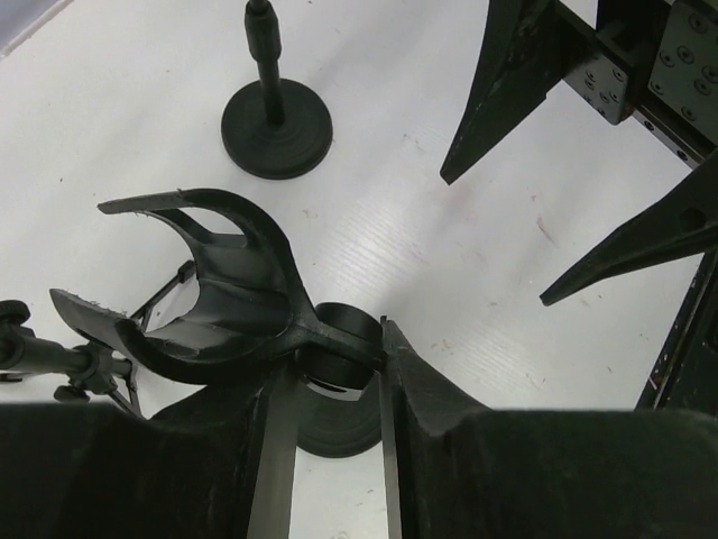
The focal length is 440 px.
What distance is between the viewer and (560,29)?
190mm

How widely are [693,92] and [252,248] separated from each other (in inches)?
6.42

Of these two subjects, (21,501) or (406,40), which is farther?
(406,40)

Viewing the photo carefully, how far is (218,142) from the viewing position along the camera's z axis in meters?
0.437

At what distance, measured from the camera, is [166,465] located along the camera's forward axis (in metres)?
0.047

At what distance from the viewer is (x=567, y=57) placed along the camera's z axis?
0.203 meters

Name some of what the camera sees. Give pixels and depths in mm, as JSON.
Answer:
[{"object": "empty black U-shaped clip", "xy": [208, 282], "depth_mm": 125}]

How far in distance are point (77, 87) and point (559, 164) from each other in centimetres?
50.4

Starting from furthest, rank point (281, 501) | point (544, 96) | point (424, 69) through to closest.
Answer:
point (424, 69), point (544, 96), point (281, 501)

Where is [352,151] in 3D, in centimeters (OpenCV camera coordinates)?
(-0.9, -12.6, 44.8)

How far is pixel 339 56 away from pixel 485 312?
31.5cm

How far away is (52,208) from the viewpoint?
1.323ft

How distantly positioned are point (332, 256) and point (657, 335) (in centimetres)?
32.7

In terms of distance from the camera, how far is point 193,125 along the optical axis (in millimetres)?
440

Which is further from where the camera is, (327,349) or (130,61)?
(130,61)

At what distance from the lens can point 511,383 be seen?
40.0 centimetres

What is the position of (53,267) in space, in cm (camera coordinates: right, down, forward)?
(-27.6, -0.6, 38.9)

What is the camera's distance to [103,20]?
46.3 centimetres
